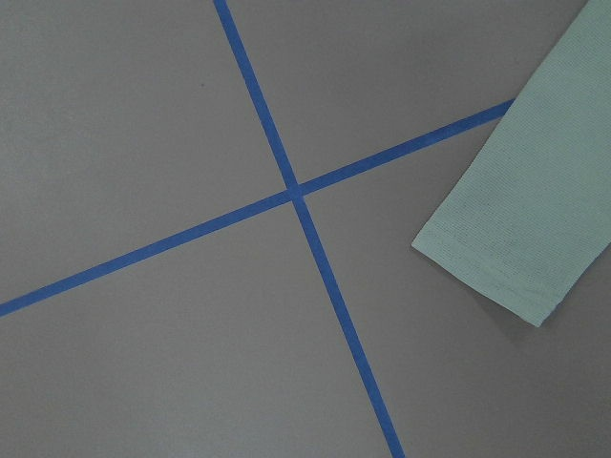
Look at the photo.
In this image, the depth of the spot at pixel x=316, y=353 is roughly 37.3 cm.
The range from the camera to the spot at pixel x=7, y=160 is 38.7 cm.
Relative to the camera, the spot at pixel x=93, y=405 sits at a depth of 38.8 cm.
